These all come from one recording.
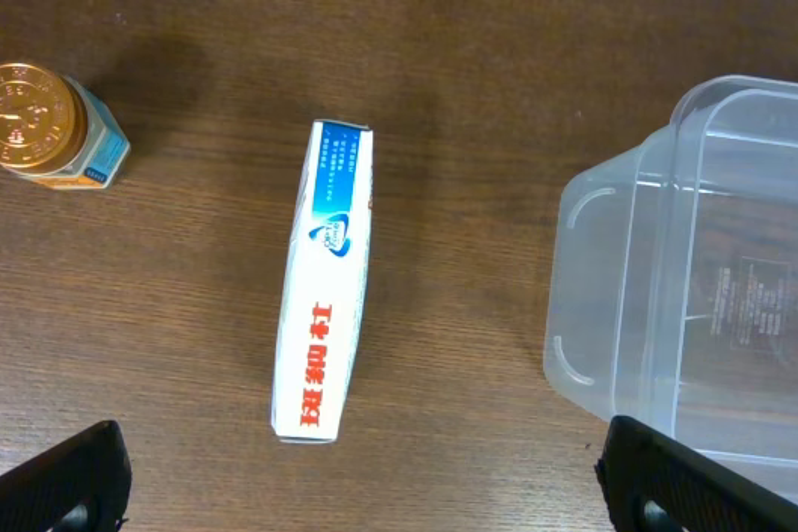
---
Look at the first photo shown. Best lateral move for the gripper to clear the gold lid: right.
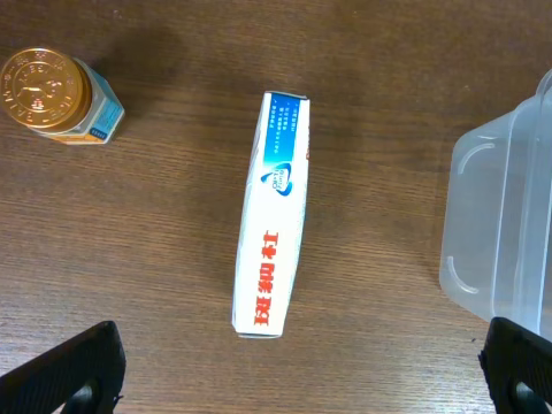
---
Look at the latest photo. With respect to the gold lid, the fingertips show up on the right side of the frame.
